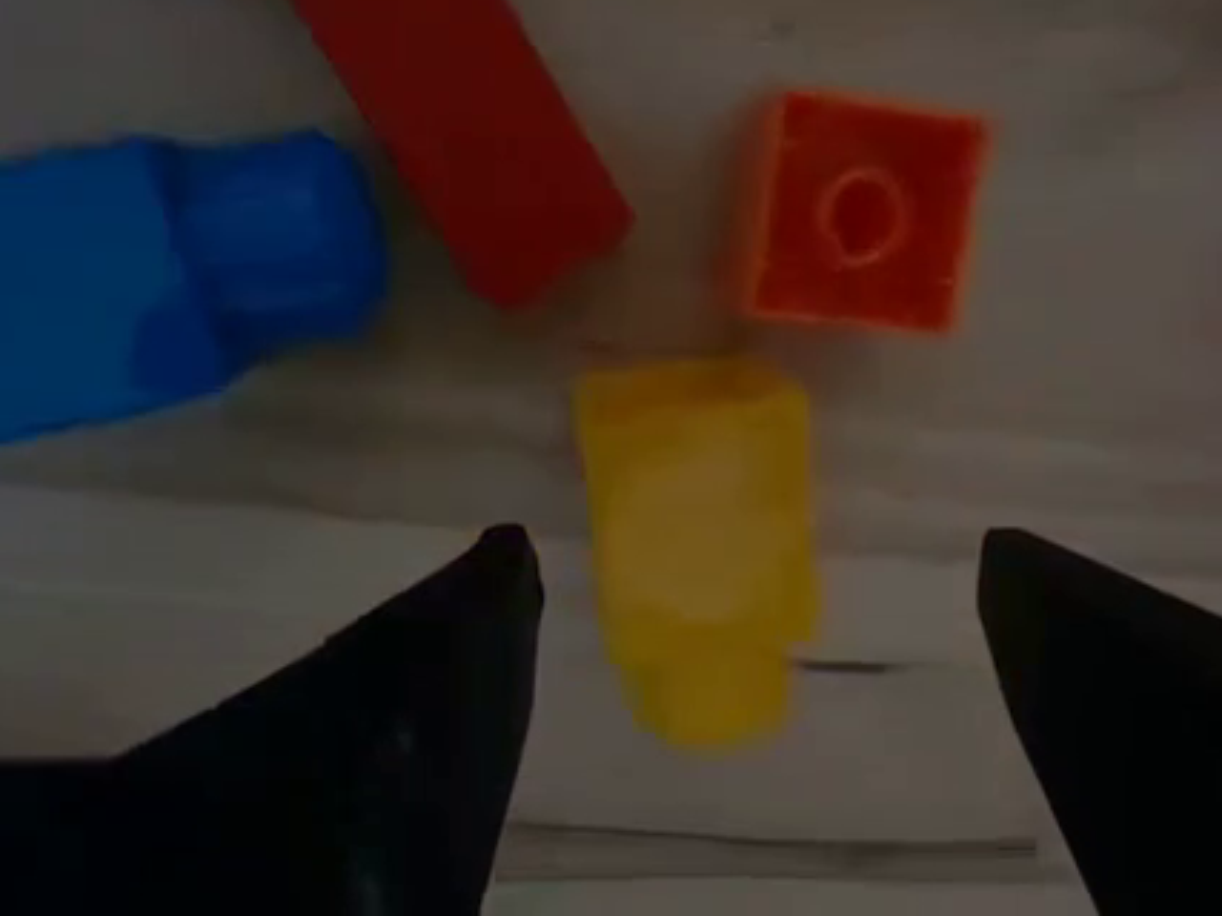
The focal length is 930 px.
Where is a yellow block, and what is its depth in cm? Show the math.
Location: (693, 542)
Opposite edges: (594, 563), (811, 543)
Span in pixels = √((811 − 594)² + (563 − 543)²) = 218 px
Actual span ≈ 3.2 cm
Distance = focal length × actual span ÷ span in pixels = 930 × 3.2 ÷ 218 = 13.7 cm
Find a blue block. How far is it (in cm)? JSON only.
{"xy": [90, 273], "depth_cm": 10.9}
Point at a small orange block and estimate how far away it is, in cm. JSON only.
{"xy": [865, 210], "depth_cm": 13.5}
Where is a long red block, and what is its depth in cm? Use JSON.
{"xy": [436, 72], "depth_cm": 12.8}
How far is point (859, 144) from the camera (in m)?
0.13
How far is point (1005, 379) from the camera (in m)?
0.17
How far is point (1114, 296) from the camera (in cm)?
16.8
